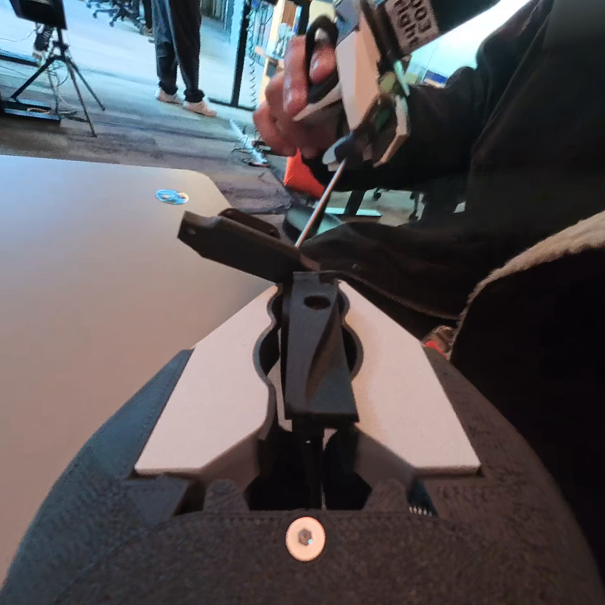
Checking the person at pixel (182, 13) against the round sticker at pixel (172, 196), the one with less depth is the round sticker.
Of the tripod at pixel (61, 50) and the pale table at pixel (53, 304), the lower depth value goes to the pale table.
The range from the camera to the spot at pixel (546, 338) is 10 inches.
The nearer to the camera, of the spot at pixel (143, 149) and the spot at pixel (581, 358), is the spot at pixel (581, 358).
The spot at pixel (599, 511) is at a depth of 9 inches.
In camera coordinates, the spot at pixel (68, 286) has a depth of 10 inches.
